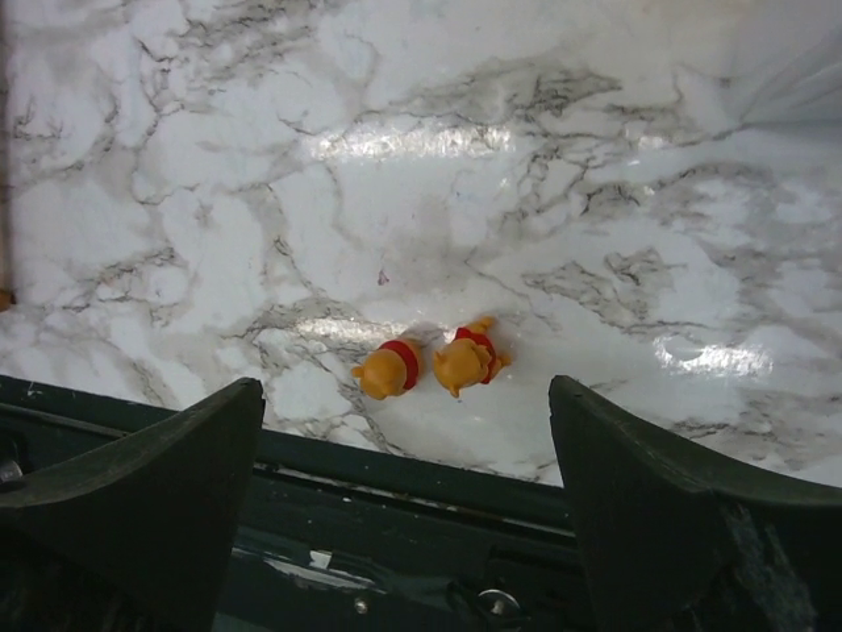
In a straight line, how far is the orange toy located at <469, 361> from the fingertips?
9.7 cm
